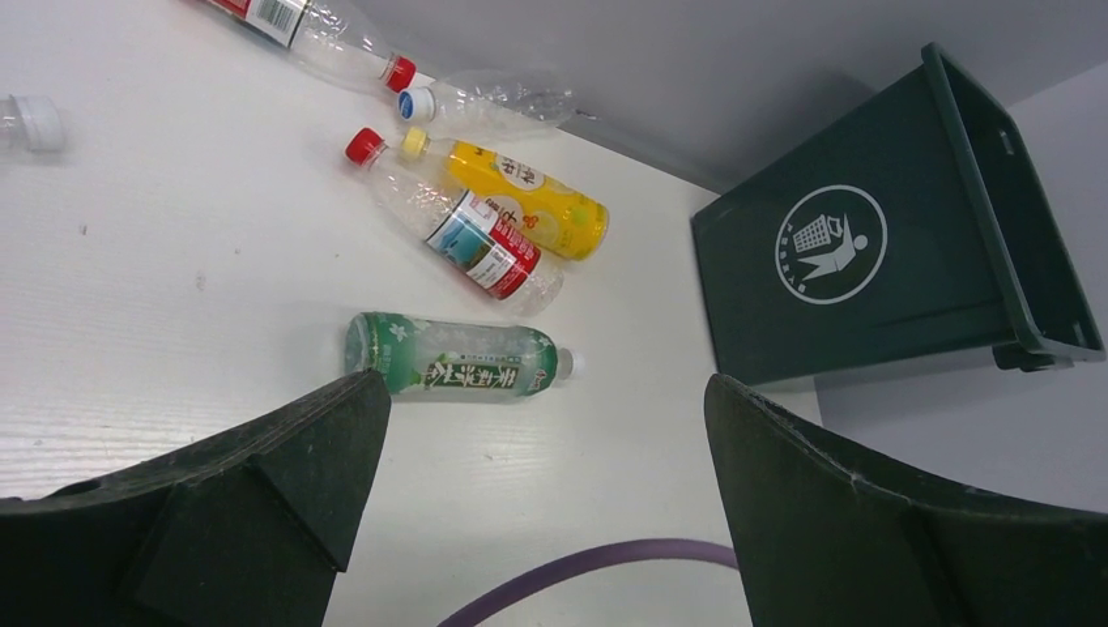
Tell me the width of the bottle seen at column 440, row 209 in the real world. ~61mm
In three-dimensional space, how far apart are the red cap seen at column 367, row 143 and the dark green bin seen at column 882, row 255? ~508mm
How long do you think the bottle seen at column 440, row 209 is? ~223mm
